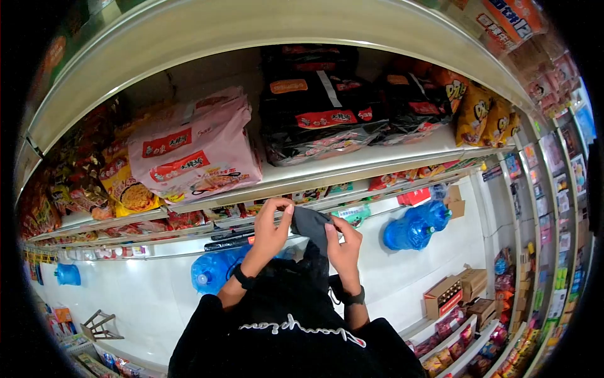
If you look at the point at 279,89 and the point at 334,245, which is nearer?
the point at 279,89

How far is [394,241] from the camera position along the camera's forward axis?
3.967ft

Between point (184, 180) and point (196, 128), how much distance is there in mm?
80

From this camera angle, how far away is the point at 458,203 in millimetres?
1247

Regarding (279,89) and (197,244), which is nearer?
(279,89)

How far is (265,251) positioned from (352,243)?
6.58 inches

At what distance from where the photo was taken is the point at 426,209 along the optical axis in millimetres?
1108

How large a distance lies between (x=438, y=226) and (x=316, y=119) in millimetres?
1230

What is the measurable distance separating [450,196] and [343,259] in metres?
1.454

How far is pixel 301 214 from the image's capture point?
1.218ft

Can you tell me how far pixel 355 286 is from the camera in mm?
360

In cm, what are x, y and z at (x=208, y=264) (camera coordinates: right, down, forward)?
(-51.6, 40.7, 87.1)

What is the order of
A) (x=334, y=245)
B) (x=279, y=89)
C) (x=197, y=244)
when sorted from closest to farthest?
(x=279, y=89) → (x=334, y=245) → (x=197, y=244)

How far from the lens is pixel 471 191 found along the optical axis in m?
1.316

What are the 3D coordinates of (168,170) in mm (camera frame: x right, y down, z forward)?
(-185, -23, 210)

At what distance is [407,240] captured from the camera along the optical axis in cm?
110.6

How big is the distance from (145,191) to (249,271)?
0.265 metres

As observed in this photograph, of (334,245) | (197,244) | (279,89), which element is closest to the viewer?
(279,89)

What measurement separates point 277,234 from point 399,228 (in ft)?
3.569

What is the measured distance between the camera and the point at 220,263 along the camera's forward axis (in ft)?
2.882

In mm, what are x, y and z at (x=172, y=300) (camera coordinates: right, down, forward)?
(-1002, 847, 999)

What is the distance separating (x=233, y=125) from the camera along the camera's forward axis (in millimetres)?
225
